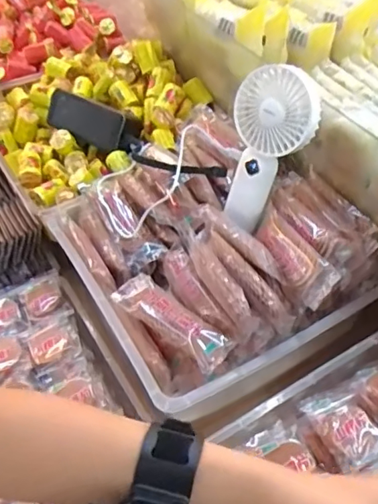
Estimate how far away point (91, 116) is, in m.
0.695
